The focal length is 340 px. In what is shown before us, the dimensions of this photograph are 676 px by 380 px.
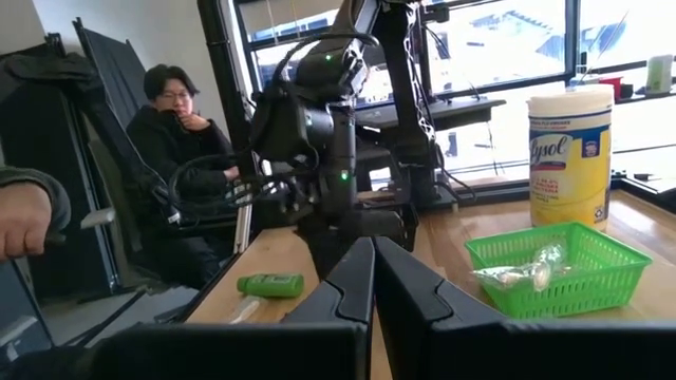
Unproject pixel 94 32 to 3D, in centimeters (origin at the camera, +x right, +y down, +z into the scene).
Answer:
(-163.3, -103.4, 220.8)

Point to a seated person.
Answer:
(173,116)

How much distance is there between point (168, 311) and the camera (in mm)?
1956

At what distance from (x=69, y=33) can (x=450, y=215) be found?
8.807ft

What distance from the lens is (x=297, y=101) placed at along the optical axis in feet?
1.076

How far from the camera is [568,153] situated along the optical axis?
1.543 feet

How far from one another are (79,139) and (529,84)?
365.3cm

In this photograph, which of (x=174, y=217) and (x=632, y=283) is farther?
(x=174, y=217)

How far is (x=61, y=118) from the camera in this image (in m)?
2.114

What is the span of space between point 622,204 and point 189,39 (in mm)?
3039

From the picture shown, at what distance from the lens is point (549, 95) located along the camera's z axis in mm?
479

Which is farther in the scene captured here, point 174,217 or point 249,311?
point 174,217

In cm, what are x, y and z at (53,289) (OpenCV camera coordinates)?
(-199.4, 68.2, 231.6)

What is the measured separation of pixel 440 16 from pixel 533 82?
241.7cm

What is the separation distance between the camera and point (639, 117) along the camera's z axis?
9.023 ft

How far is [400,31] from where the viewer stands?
55.4 centimetres

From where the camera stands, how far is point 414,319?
0.209ft

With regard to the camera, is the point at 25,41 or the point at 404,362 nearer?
the point at 404,362
